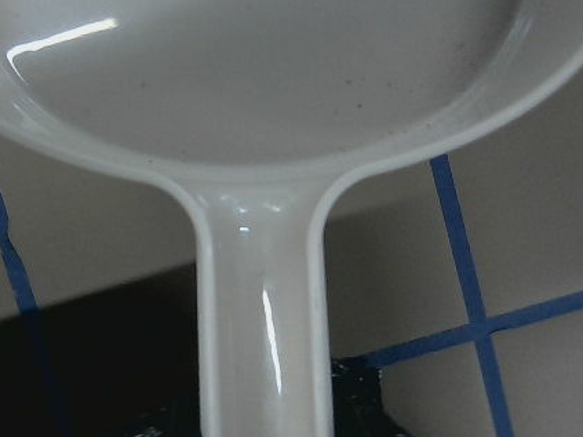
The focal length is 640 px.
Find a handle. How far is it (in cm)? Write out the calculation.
Location: (263, 359)
Edge pixels: (199, 363), (329, 360)
Size in the image = sqrt((329 - 199)^2 + (363 - 360)^2) = 130 px
True size ≈ 2.9 cm
Depth = focal length * true size / size in the image = 640 * 2.9 / 130 = 14.3 cm
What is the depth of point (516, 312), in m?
0.352
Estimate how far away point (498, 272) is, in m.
0.350
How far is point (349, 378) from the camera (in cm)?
34.9
